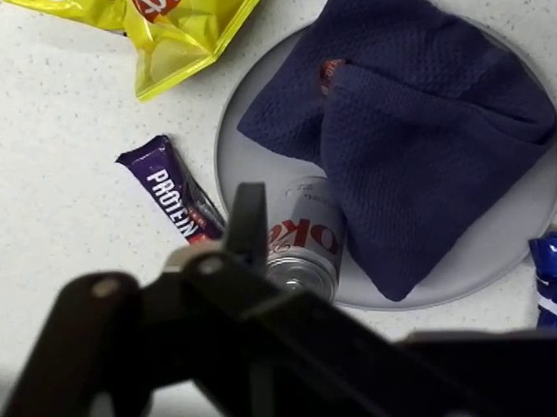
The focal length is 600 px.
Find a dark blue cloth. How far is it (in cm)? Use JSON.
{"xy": [427, 129], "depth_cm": 41.0}
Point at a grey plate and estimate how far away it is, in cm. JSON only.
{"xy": [489, 250], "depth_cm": 48.2}
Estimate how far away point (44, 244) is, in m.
0.533
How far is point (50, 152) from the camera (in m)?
0.491
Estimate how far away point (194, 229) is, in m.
0.474
